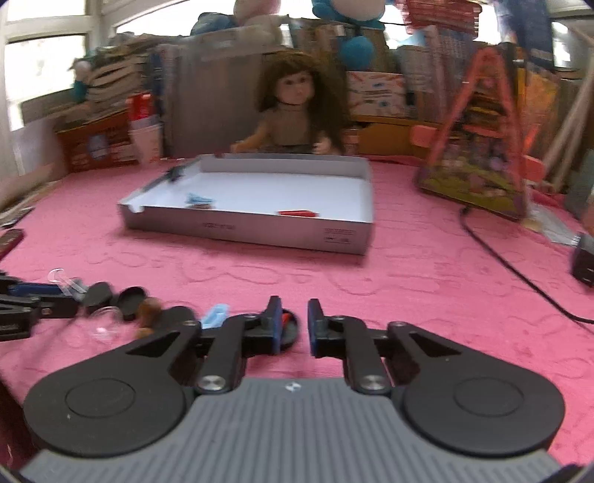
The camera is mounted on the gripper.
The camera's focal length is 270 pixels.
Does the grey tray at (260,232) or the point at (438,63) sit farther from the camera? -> the point at (438,63)
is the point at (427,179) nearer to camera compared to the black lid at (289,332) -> nope
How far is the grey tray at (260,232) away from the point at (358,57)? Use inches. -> approx. 17.8 inches
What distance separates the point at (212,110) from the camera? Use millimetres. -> approx. 572 millimetres
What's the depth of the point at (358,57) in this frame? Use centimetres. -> approx. 47.5 centimetres
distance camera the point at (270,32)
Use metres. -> approx. 0.504 metres
